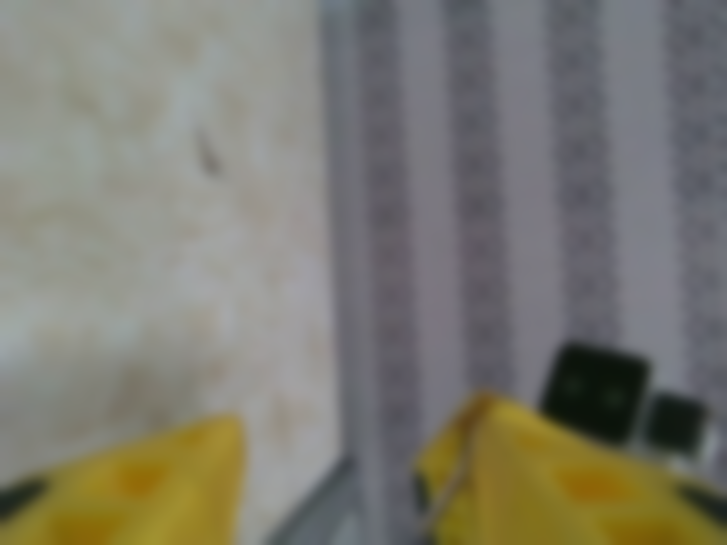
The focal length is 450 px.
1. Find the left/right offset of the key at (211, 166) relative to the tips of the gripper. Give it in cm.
12.8 centimeters to the left
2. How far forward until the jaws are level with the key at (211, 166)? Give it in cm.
31.8 centimeters
